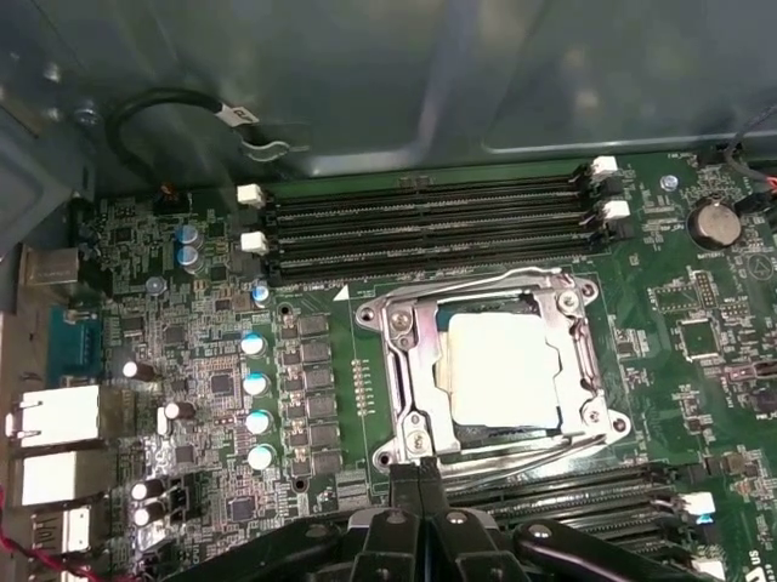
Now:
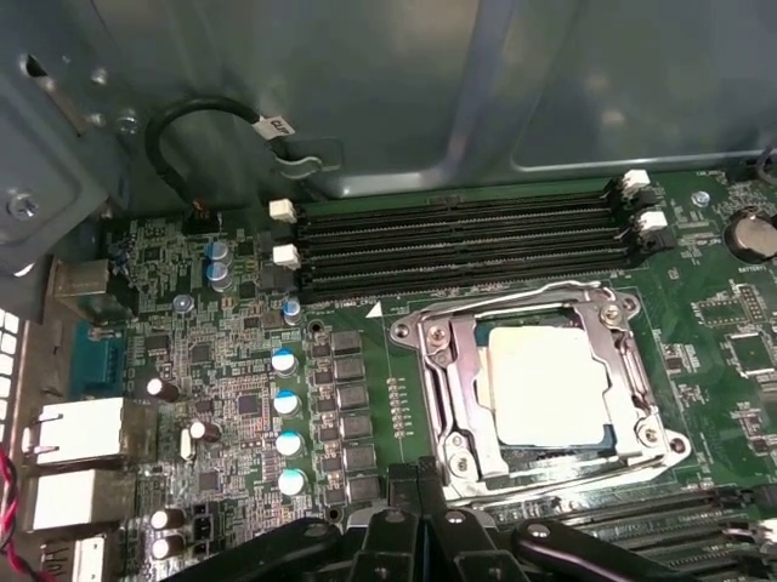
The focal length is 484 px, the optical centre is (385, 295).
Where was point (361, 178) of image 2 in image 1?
[331, 158]
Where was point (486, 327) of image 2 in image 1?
[447, 313]
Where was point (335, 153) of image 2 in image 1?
[304, 135]
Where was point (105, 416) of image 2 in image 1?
[82, 403]
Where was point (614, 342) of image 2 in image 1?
[569, 328]
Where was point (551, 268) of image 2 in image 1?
[516, 253]
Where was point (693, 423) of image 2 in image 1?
[636, 404]
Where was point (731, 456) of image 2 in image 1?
[667, 434]
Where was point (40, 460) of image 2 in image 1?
[25, 443]
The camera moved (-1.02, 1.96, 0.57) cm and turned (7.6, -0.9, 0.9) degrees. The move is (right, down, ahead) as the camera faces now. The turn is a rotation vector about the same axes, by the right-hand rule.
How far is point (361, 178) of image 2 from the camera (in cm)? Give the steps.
Same point in image 1: (331, 158)
Lens distortion: small
Without the rotation = (331, 158) rotated by (-7.6, 0.9, -0.9) degrees = (338, 226)
Disparity in y = 226 - 178 = 48 px
Pixels from centre = 226 - 295 = -69 px
Depth = (focal length * move down - pixels from centre * move ahead) / disparity = (484 * 1.96 - (-69) * 0.57) / 48 = (948.64 - (-39.33)) / 48 = 987.97 / 48 = 20.6 cm
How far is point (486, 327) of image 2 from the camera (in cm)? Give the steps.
Same point in image 1: (447, 313)
Lens distortion: small
Without the rotation = (447, 313) rotated by (-7.6, 0.9, -0.9) degrees = (456, 377)
Disparity in y = 377 - 327 = 50 px
Pixels from centre = 377 - 295 = 82 px
Depth = (focal length * move down - pixels from centre * move ahead) / disparity = (484 * 1.96 - 82 * 0.57) / 50 = (948.64 - 46.74) / 50 = 901.9 / 50 = 18.0 cm
